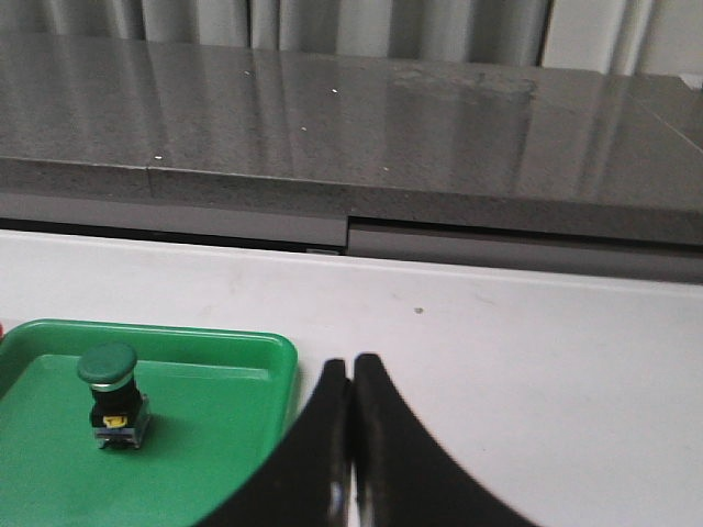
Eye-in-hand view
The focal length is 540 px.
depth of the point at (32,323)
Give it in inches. The depth is 18.7 inches.
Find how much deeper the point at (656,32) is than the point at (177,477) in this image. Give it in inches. I'd say 25.9 inches.
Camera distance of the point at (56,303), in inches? 21.3 inches, roughly.
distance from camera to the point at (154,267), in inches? 23.6 inches or so.
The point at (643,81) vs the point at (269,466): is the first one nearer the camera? no
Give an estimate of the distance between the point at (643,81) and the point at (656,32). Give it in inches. Roughly 4.2 inches.
